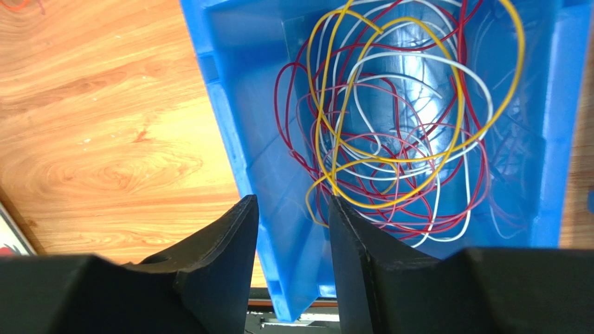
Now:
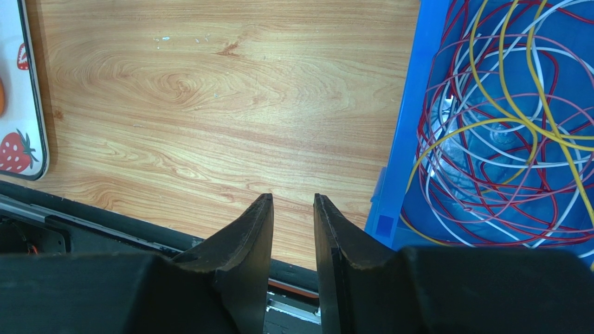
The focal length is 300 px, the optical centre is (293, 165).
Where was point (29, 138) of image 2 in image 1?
[17, 248]
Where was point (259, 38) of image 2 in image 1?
[160, 121]
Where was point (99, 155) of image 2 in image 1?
[80, 245]
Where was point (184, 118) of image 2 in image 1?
[132, 199]
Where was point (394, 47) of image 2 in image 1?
hidden
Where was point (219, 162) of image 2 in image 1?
[175, 226]
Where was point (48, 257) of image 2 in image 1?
on the gripper
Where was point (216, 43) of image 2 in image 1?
[129, 133]
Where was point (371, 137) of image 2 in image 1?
hidden
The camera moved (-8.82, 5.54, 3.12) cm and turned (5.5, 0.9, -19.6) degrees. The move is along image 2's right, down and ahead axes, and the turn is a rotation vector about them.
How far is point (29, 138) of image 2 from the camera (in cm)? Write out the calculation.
In image 1: (17, 248)
Lens distortion: small
With the camera's turn undone = (17, 248) rotated by (-5.5, -0.9, 19.6) degrees = (-14, 178)
Disparity in x = -14 - 29 = -43 px
Pixels from centre = -14 - 293 = -307 px
Depth = (focal length * move right - pixels from centre * move ahead) / disparity = (300 * (-8.82) - (-307) * 3.12) / (-43) = (-2646 - (-957.84)) / (-43) = -1688.16 / (-43) = 39.3 cm
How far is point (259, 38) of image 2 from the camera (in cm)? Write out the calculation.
In image 1: (160, 121)
Lens distortion: small
With the camera's turn undone = (160, 121) rotated by (-5.5, -0.9, 19.6) degrees = (174, 107)
Disparity in x = 174 - 259 = -85 px
Pixels from centre = 174 - 293 = -119 px
Depth = (focal length * move right - pixels from centre * move ahead) / disparity = (300 * (-8.82) - (-119) * 3.12) / (-85) = (-2646 - (-371.28)) / (-85) = -2274.72 / (-85) = 26.8 cm
